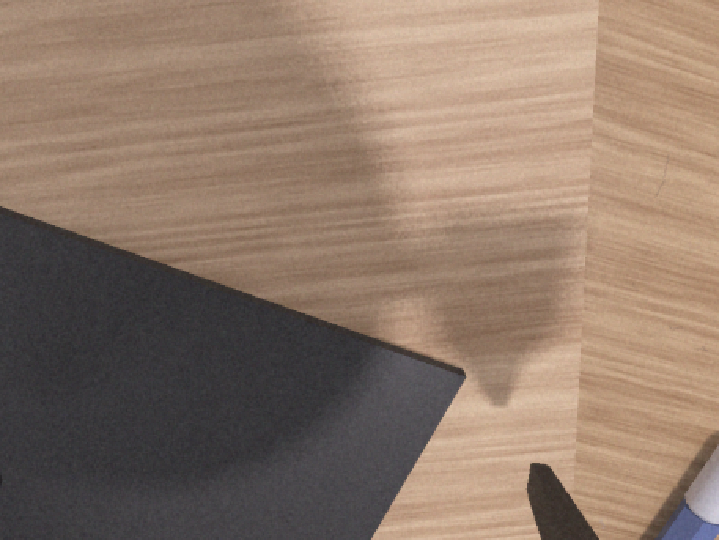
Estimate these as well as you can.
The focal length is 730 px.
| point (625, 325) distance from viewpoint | 13.5 centimeters. |
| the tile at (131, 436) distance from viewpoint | 13.5 centimeters. |
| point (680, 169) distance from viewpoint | 12.2 centimeters. |
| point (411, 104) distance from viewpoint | 11.4 centimeters. |
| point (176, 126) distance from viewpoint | 11.3 centimeters. |
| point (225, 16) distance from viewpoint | 10.6 centimeters. |
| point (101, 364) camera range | 12.8 centimeters. |
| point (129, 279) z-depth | 12.1 centimeters. |
